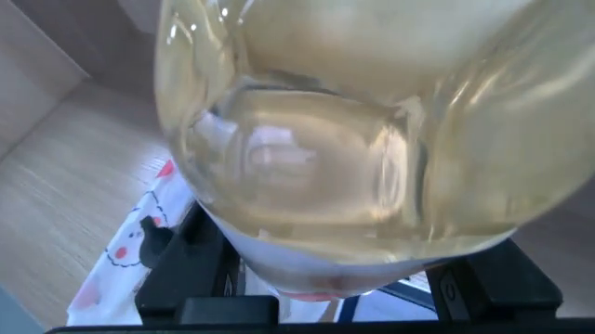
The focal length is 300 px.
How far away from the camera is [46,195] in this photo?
443 mm

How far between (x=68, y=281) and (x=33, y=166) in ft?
0.785

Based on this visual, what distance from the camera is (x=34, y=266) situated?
0.380 meters

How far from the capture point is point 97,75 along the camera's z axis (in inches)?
22.84

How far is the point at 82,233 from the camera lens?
395 mm

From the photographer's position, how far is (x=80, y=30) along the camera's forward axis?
1.739ft

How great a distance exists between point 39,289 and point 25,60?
0.380 meters

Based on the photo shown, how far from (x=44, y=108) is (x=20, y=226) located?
0.778 feet

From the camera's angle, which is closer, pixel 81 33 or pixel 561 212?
pixel 561 212

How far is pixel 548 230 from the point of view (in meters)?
0.297

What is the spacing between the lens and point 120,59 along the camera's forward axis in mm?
605

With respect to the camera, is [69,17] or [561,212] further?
[69,17]

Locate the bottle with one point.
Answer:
[353, 139]

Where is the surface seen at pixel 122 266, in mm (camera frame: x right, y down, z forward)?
(-169, 97, 293)

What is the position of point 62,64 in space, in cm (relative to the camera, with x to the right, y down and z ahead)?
(-42.3, -18.5, 54.6)

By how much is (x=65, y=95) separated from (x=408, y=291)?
0.658 m

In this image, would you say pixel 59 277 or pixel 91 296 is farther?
pixel 59 277

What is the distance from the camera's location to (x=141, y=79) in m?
0.557
